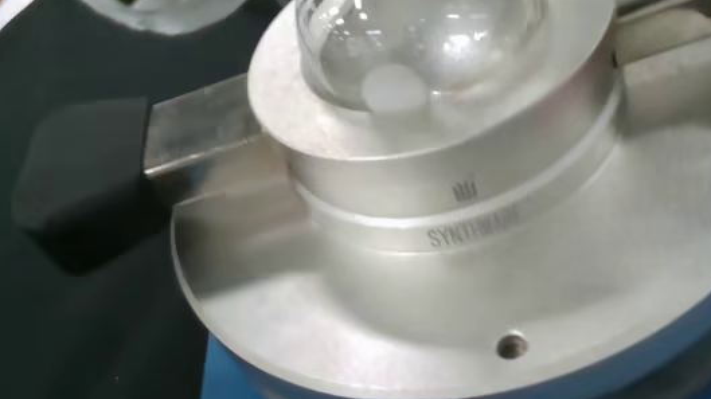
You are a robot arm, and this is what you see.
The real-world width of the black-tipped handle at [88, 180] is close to 3.0 cm.
